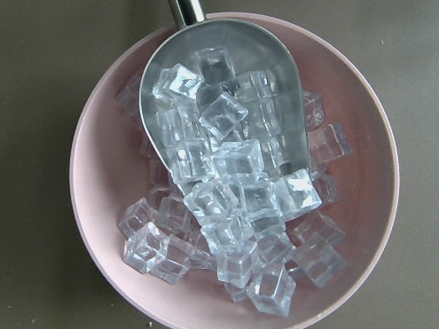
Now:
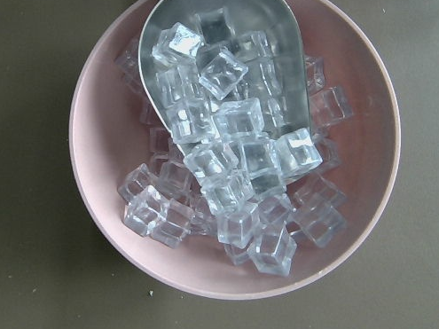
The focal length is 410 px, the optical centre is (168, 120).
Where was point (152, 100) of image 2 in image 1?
[152, 140]
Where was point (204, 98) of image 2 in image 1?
[204, 138]
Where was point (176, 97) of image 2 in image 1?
[176, 137]
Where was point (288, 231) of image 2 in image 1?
[288, 270]
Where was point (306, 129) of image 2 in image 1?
[305, 170]
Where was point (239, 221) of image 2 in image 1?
[239, 262]
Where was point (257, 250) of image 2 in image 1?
[256, 290]
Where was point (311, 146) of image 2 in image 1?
[311, 189]
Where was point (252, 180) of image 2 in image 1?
[251, 222]
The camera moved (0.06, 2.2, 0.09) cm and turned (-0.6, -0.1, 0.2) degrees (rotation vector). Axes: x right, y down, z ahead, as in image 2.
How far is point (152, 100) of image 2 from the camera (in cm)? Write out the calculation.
In image 1: (152, 140)
Lens distortion: small
With the camera's turn undone = (152, 140) rotated by (0.6, 0.1, -0.2) degrees = (153, 136)
Disparity in y = 136 - 100 = 36 px
Pixels from centre = 136 - 120 = 16 px
Depth = (focal length * move down - pixels from centre * move ahead) / disparity = (410 * 2.2 - 16 * 0.09) / 36 = (902 - 1.44) / 36 = 900.56 / 36 = 25.0 cm
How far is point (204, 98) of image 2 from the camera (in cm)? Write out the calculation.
In image 1: (204, 138)
Lens distortion: small
With the camera's turn undone = (204, 138) rotated by (0.6, 0.1, -0.2) degrees = (205, 134)
Disparity in y = 134 - 98 = 36 px
Pixels from centre = 134 - 120 = 14 px
Depth = (focal length * move down - pixels from centre * move ahead) / disparity = (410 * 2.2 - 14 * 0.09) / 36 = (902 - 1.26) / 36 = 900.74 / 36 = 25.0 cm
